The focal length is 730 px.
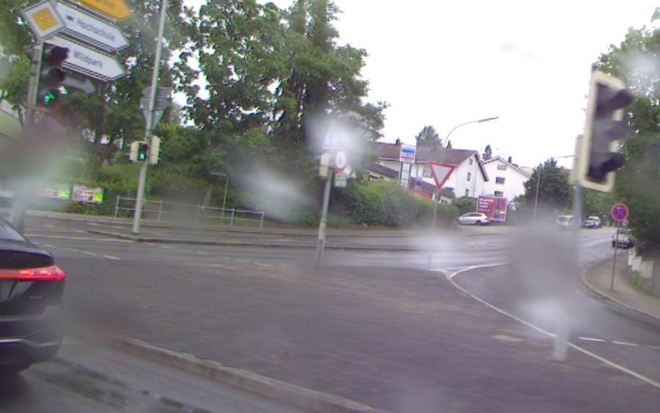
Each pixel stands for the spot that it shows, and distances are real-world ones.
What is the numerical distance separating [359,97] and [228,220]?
11418mm

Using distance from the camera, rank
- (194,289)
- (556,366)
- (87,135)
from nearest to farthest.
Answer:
(556,366) < (194,289) < (87,135)

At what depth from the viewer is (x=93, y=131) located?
43.0 meters

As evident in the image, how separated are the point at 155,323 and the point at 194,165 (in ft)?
120

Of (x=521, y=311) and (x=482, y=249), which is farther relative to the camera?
(x=482, y=249)

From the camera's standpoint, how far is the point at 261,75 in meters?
50.5

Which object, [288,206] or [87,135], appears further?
[288,206]

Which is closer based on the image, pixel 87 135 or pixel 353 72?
pixel 87 135

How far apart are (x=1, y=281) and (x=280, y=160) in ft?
126

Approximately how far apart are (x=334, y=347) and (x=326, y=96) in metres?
41.8

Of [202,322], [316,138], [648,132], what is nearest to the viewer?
[202,322]

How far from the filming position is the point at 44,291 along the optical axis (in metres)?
5.12

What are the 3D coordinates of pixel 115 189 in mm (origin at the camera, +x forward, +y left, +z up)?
(37333, 9939, 731)

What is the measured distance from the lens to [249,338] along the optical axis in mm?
8232

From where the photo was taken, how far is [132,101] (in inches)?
1569

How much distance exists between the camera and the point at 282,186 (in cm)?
5180

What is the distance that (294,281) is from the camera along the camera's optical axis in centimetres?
1557

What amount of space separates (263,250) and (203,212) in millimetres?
18652

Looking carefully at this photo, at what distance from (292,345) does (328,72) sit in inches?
1523

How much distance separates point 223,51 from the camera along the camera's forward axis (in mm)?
41013

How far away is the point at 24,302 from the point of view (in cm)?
498

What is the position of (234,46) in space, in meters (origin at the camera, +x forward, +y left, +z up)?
(41.91, 5.00, 8.33)

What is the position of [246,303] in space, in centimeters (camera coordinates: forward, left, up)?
(1121, 119, -138)
